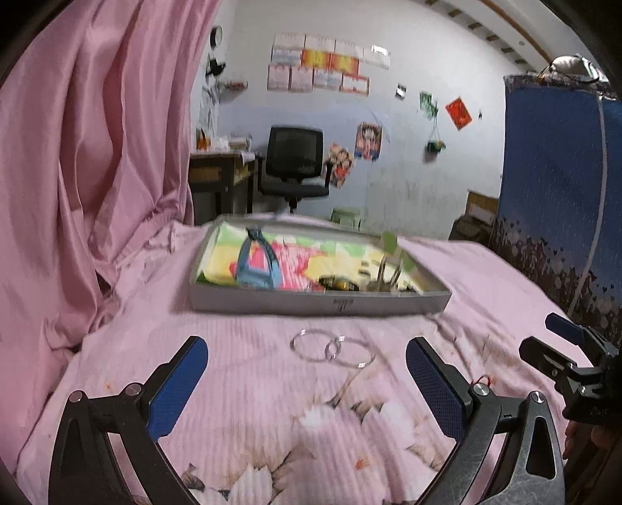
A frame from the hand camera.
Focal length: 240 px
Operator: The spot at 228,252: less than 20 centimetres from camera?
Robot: no
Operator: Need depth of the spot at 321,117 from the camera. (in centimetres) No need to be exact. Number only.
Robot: 185
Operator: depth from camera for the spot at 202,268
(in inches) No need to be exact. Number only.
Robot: 11
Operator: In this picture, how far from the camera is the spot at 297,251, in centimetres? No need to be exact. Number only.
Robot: 41
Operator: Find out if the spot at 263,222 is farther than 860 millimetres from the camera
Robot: no
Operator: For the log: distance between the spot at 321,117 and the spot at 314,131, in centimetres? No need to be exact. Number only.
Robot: 23
